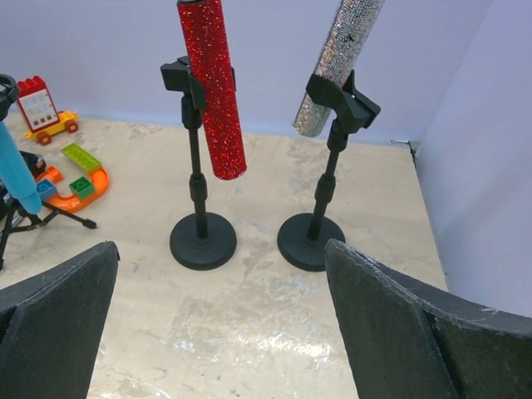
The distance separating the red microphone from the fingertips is 24cm.
